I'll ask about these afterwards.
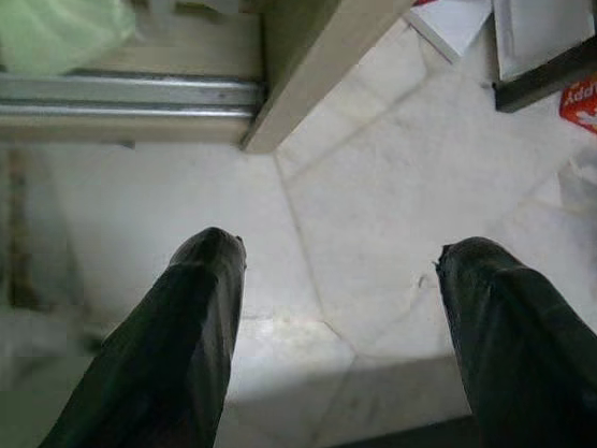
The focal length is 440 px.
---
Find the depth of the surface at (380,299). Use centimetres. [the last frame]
70.9 centimeters.
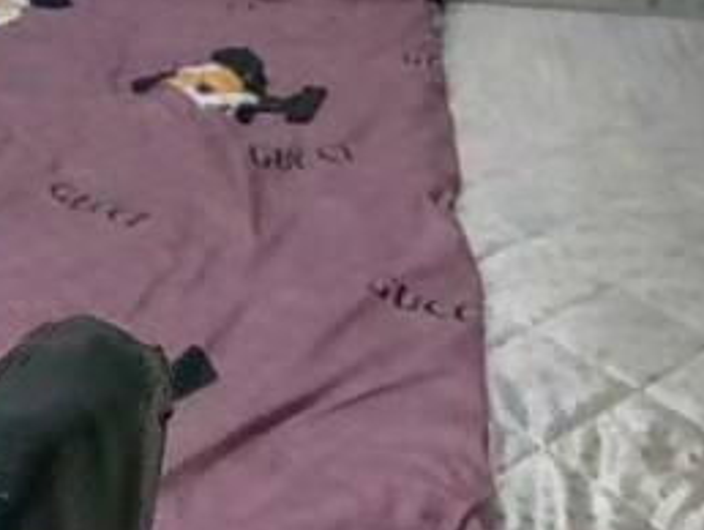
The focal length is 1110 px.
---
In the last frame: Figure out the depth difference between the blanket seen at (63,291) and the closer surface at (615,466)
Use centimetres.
13.5 centimeters.
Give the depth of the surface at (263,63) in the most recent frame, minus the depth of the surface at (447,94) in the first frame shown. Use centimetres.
37.9 centimeters.
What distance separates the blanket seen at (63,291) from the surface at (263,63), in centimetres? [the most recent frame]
42.3 centimeters.
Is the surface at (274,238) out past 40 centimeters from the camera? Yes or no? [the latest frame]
Yes.
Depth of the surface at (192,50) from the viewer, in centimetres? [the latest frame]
115.7 centimeters.
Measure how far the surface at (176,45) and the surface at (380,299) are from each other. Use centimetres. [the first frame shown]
47.0 centimeters.
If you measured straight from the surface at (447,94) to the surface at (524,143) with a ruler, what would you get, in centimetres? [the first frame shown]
18.8 centimeters.
